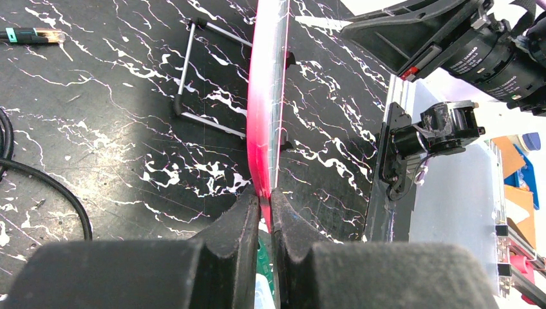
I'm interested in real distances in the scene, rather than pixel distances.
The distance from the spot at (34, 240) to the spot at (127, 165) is 10 cm.
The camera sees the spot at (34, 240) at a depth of 24 cm.
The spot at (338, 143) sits 49 cm from the camera.
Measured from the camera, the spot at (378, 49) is 31 cm away.
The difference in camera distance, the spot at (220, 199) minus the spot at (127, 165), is 5 cm.
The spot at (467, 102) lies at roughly 46 cm from the camera.
